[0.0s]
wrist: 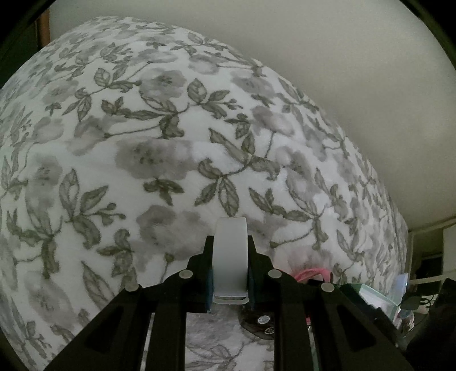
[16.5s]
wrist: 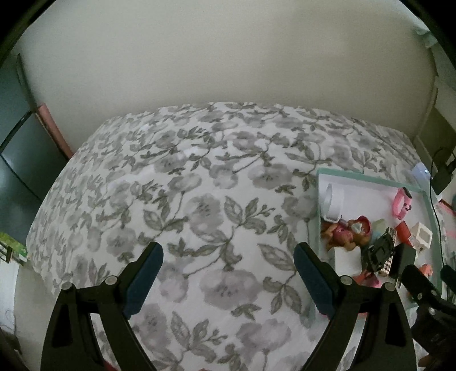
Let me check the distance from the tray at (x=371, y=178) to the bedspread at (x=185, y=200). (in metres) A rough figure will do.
I get 0.34 m.
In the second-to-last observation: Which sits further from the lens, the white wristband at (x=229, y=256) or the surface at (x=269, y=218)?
That's the surface at (x=269, y=218).
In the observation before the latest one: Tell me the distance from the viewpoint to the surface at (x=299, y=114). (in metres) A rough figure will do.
It's 0.25 m away.
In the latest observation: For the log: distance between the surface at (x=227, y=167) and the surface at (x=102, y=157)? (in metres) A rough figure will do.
Estimated: 0.42 m.
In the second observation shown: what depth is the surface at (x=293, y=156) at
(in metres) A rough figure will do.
Its depth is about 0.32 m.
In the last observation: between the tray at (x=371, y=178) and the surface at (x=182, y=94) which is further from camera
The farther one is the surface at (x=182, y=94).
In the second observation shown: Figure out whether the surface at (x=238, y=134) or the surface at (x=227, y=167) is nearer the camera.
The surface at (x=227, y=167) is nearer the lens.
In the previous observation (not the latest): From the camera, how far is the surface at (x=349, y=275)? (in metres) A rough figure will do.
The camera is 0.19 m from the surface at (x=349, y=275).
